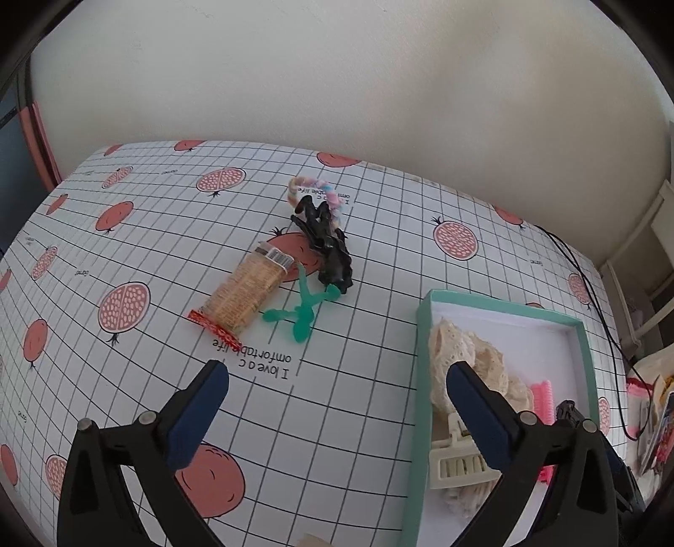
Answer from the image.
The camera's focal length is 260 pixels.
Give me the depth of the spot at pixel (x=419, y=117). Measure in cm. around 31.6 cm
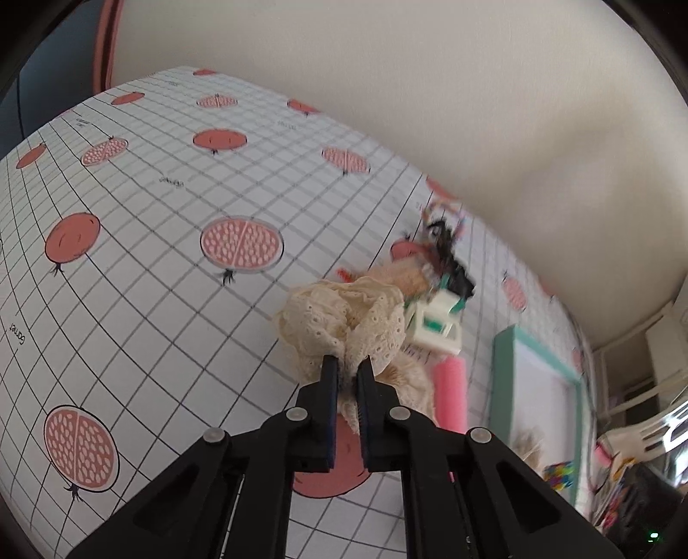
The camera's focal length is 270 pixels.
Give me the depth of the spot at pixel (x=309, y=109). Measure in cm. around 38.6 cm
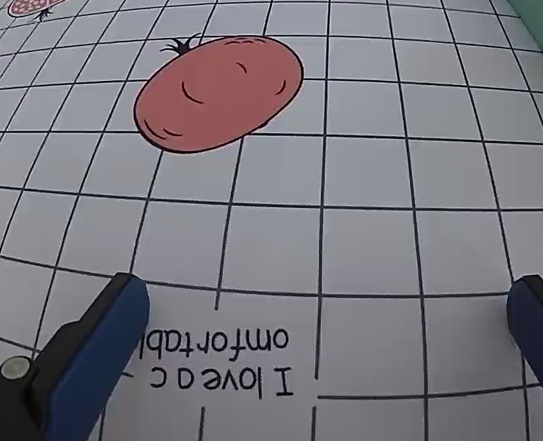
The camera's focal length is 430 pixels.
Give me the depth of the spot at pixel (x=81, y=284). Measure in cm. around 12.6 cm
